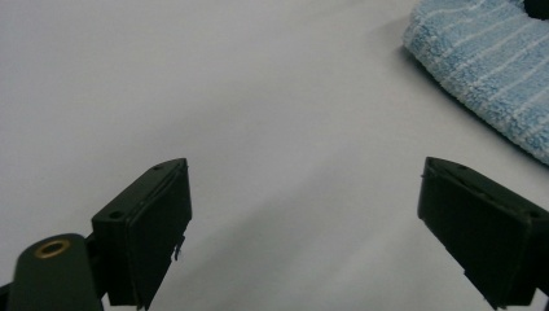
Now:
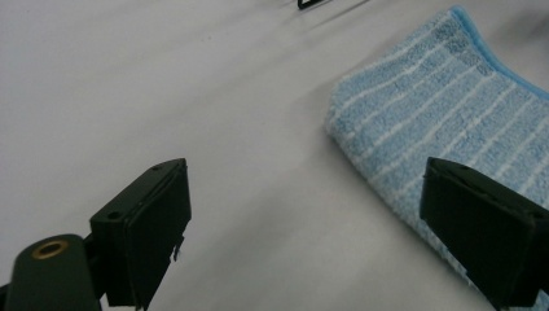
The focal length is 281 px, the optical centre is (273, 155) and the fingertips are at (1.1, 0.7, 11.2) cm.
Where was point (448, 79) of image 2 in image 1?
[507, 16]
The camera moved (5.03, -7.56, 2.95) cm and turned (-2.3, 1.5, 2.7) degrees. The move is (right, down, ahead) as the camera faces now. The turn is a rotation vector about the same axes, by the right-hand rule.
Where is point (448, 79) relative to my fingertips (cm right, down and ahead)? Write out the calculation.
Same point in image 1: (507, 16)
Lens distortion: small
With the camera's turn undone = (507, 16) rotated by (2.3, -1.5, -2.7) degrees = (493, -6)
Parallax in y = -6 - 79 = -85 px
Pixels from centre = -6 - 155 = -161 px
Depth = (focal length * move down - pixels from centre * move ahead) / parallax = (281 * (-7.56) - (-161) * 2.95) / (-85) = (-2124.36 - (-474.95)) / (-85) = -1649.41 / (-85) = 19.4 cm
Right of the camera: about 12.3 cm
Down from the camera: about -5.2 cm
Offset = (right, down, depth) - fingertips = (12.3, -5.2, 19.4) - (1.1, 0.7, 11.2) = (11.2, -5.9, 8.2) cm
If I closed now, would that point be between the fingertips? no
